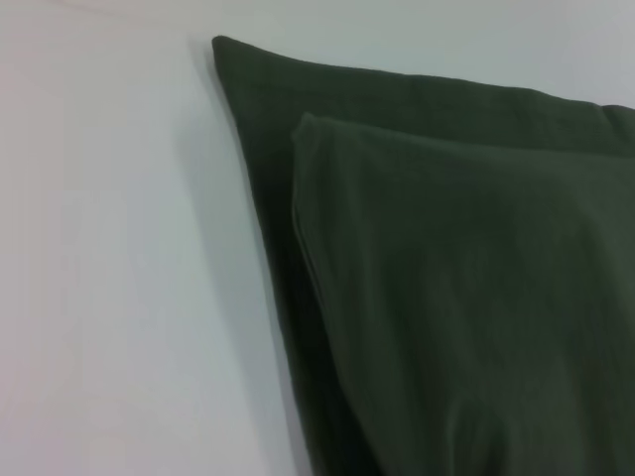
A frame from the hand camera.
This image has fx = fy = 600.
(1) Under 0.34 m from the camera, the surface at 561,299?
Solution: yes
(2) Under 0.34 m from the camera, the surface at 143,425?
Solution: yes
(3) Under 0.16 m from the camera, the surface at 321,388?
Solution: no
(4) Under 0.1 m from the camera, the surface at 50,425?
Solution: no
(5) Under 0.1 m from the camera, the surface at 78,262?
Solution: no
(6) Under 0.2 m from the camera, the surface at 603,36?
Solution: no
